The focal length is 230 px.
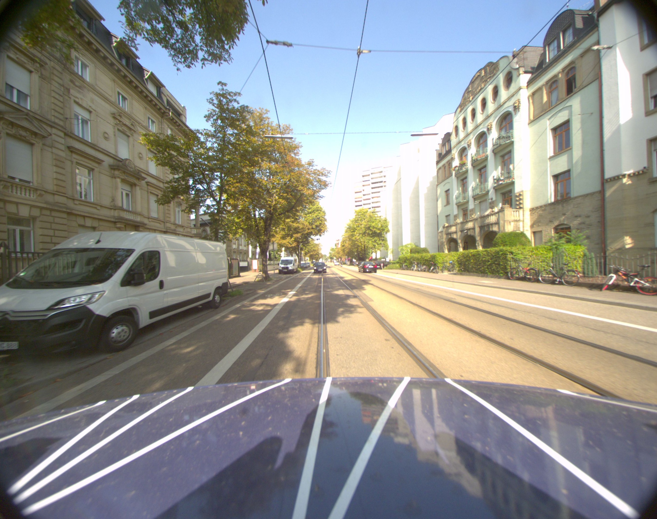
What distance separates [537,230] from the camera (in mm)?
18262

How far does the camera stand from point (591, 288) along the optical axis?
944 centimetres

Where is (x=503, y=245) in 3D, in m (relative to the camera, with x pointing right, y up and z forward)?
(11.64, 1.12, 15.44)

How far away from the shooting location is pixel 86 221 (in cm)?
1459

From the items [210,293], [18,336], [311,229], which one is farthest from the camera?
[311,229]

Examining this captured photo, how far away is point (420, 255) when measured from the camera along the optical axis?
26.7 meters

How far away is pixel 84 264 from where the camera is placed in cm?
461

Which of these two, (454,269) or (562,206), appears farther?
(454,269)

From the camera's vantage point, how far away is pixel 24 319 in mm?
3584

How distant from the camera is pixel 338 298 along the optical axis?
1009cm

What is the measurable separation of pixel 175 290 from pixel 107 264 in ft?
5.18

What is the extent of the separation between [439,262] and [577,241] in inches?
358

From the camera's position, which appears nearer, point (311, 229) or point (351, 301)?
point (351, 301)

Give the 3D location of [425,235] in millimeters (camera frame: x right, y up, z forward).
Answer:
(16672, 4702, 40003)

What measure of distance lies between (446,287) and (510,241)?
640 centimetres

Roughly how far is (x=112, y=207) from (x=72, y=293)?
56.0 ft

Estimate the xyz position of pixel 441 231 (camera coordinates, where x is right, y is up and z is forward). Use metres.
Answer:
(16.00, 4.40, 33.05)

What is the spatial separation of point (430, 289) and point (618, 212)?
466 inches

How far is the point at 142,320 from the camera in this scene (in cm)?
498

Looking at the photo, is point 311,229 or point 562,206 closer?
point 562,206

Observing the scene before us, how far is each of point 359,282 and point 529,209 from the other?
1538cm

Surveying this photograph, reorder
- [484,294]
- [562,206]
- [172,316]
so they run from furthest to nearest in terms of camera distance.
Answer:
[562,206] → [484,294] → [172,316]

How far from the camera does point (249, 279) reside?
21.8m
